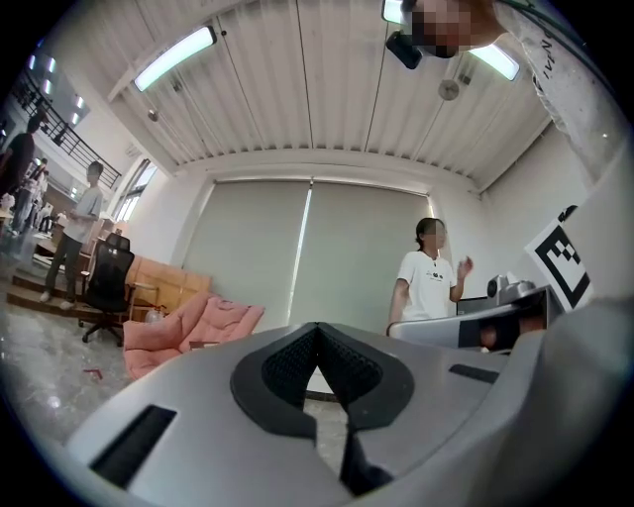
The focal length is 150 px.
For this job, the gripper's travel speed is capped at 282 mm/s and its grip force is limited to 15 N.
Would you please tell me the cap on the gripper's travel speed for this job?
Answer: The gripper's travel speed is capped at 282 mm/s.
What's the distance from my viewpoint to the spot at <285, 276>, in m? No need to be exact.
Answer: 1.6
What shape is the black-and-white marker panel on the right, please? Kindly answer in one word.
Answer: Square
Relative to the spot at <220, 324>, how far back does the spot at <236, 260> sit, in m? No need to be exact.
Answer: 0.8
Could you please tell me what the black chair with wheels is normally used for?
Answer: Sitting at a desk
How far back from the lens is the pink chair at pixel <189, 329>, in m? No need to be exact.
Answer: 0.8
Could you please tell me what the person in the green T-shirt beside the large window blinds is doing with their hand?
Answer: The T-shirt of the person beside the blinds is white, not green, and they are holding one hand raised.
